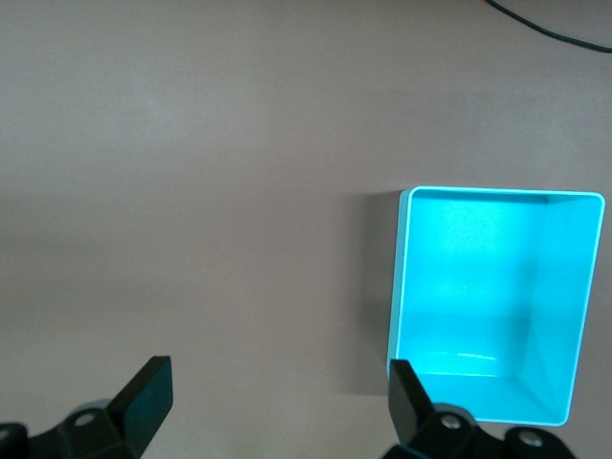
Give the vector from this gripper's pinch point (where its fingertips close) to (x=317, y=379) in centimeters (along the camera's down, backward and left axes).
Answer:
(18.6, -44.8, -2.6)

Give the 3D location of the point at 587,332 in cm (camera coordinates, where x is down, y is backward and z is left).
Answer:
(16.0, -57.9, -44.1)

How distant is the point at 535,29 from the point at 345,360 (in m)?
0.557

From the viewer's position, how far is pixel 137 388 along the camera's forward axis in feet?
0.401

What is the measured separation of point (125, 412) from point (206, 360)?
1.765 ft

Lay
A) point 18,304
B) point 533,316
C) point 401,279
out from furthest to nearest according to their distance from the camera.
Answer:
point 18,304
point 533,316
point 401,279

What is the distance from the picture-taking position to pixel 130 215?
1.882 ft

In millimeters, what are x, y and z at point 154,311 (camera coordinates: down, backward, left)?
(131, -601, 251)

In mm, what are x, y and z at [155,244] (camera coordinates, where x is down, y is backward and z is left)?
(21, -580, 241)

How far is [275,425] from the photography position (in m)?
0.631

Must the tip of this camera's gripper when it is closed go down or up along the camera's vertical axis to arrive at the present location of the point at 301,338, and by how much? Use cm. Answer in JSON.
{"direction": "down", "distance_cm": 11.4}

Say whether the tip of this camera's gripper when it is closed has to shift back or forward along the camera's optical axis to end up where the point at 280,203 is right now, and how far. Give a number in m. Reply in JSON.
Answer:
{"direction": "forward", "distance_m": 0.397}

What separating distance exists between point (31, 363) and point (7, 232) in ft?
0.751

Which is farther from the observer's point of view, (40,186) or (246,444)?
(246,444)

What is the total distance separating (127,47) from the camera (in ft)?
1.732

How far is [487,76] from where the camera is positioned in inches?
20.33

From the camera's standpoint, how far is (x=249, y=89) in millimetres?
532

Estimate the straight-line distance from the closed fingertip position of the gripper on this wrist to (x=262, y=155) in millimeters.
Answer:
425

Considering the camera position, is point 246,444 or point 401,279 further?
point 246,444

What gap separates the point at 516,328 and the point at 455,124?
33.0 centimetres

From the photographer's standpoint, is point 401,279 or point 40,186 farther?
point 40,186

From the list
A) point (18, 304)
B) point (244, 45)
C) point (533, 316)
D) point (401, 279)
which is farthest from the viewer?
point (18, 304)

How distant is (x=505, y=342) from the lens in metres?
0.581

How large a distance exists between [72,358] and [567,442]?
0.846 m

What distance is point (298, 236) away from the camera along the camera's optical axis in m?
0.569

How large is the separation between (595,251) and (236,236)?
19.05 inches

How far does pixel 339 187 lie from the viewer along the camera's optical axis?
21.76 inches
